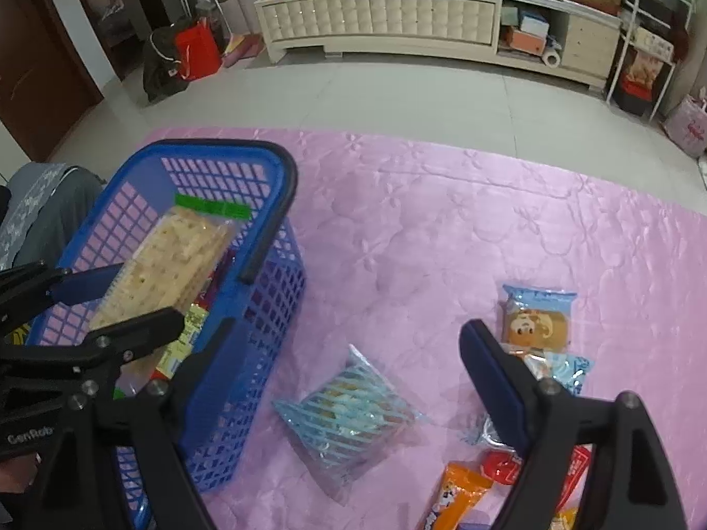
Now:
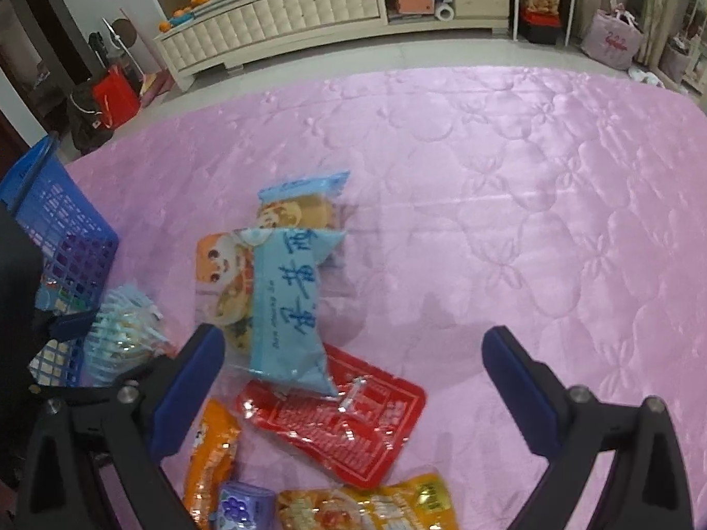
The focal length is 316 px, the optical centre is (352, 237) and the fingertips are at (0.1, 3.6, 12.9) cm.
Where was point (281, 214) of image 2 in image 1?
[537, 323]
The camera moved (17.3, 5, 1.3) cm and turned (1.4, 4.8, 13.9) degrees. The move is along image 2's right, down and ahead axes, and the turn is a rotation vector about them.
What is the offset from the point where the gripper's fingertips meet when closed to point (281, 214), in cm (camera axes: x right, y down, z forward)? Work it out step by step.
Match in image 1: (537, 323)
Lens distortion: too large to triangulate
Depth ~ 19.3 cm
Right of the camera = (x - centre x) * depth / focal length = (281 - 352) * 19.3 / 316 = -4.3 cm
Down from the camera = (y - centre y) * depth / focal length = (214 - 237) * 19.3 / 316 = -1.4 cm
From the fingertips = (right, down, depth) - fingertips = (-4.3, -1.4, 19.3) - (0.1, 3.6, 12.9) = (-4.4, -5.0, 6.4) cm
If I closed now, would that point be between the fingertips? no
